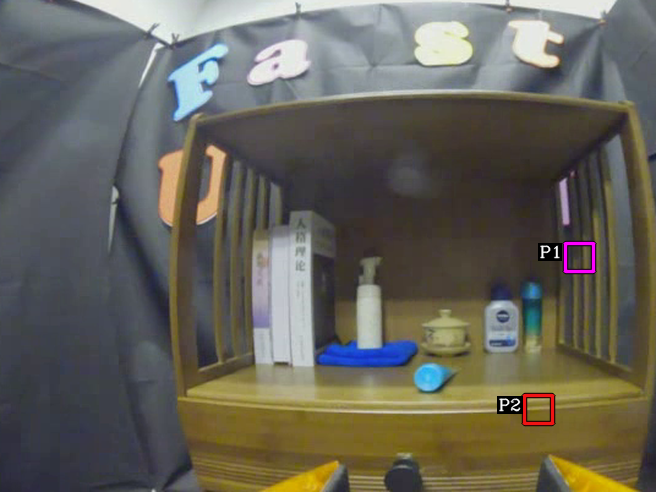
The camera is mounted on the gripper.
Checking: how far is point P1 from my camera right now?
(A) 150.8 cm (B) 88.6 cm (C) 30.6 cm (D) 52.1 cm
D
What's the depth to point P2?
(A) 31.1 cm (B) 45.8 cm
A
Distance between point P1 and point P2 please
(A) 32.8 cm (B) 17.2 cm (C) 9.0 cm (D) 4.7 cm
A
